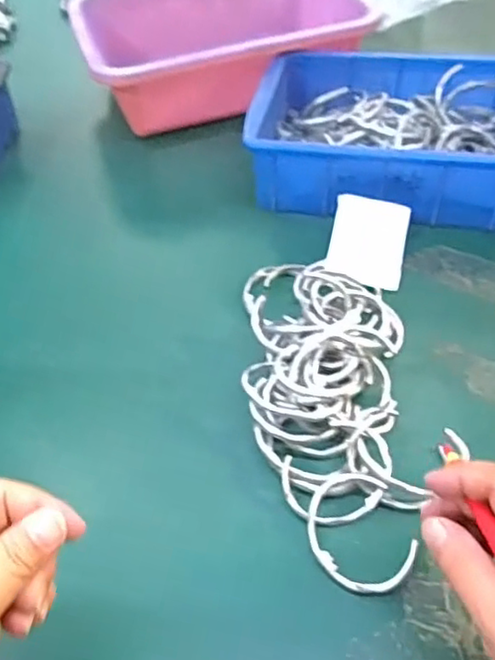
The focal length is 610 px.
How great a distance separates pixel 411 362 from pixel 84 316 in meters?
0.260

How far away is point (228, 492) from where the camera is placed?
0.377 metres

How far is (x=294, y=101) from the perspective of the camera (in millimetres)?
655

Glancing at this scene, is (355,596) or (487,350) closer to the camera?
(355,596)

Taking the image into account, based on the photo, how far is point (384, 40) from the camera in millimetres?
790

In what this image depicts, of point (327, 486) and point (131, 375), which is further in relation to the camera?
point (131, 375)

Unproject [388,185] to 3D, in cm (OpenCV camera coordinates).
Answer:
(11.7, -11.9, 52.6)

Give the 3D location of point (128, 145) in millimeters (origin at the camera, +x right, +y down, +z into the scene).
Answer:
(-129, -196, 669)

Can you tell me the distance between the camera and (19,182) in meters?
0.631

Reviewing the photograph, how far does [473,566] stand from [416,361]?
197 millimetres

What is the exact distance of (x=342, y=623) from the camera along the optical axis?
0.317 m

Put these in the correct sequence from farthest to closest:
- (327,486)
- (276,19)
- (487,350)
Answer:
(276,19)
(487,350)
(327,486)

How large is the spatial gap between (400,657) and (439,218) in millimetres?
360

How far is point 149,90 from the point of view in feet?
1.995

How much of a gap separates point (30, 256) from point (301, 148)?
25.7cm

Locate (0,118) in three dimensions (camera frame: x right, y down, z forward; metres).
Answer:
(-0.255, -0.217, 0.639)

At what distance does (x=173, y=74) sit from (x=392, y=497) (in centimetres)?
45.0

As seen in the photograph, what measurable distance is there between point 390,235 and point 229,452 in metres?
0.229

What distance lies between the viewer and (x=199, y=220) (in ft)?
1.931

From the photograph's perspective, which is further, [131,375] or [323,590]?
[131,375]

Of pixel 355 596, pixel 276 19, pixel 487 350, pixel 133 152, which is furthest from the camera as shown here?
pixel 276 19

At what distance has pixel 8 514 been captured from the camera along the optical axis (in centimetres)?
25.2

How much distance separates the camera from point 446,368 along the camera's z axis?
1.437ft
